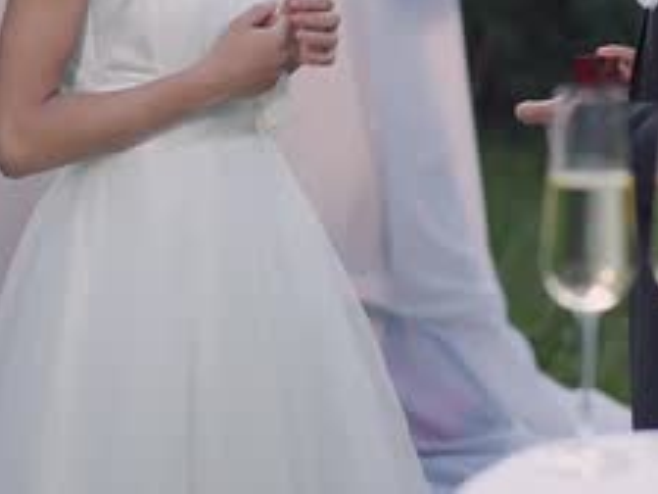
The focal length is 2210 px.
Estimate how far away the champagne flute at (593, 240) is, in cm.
212.5
